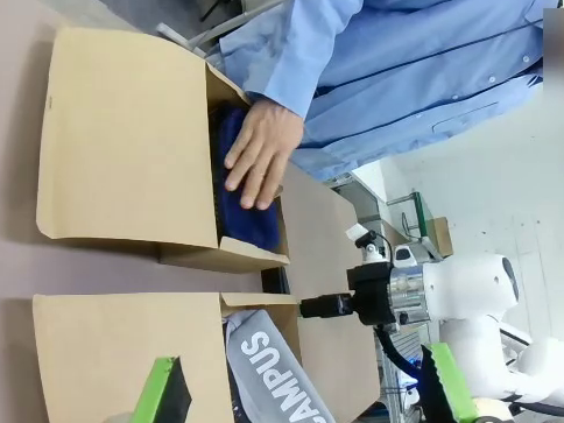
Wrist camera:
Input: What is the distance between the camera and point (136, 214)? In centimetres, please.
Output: The distance from the camera to point (136, 214) is 37.3 centimetres.
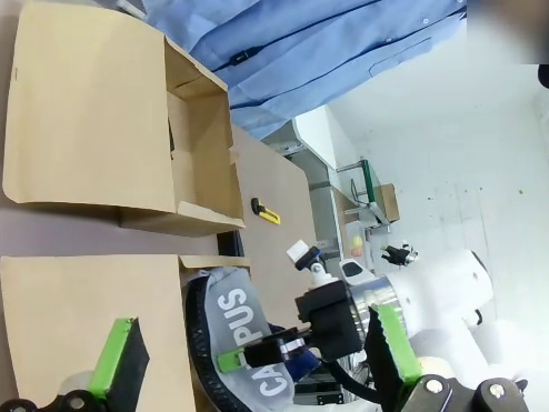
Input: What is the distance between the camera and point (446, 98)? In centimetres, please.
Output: The distance from the camera to point (446, 98) is 342.2 centimetres.
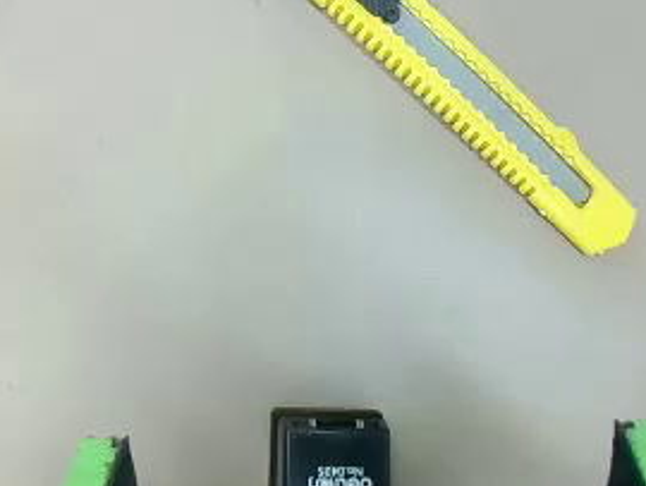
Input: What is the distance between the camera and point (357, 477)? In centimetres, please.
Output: The distance from the camera to point (357, 477) is 21.5 centimetres.
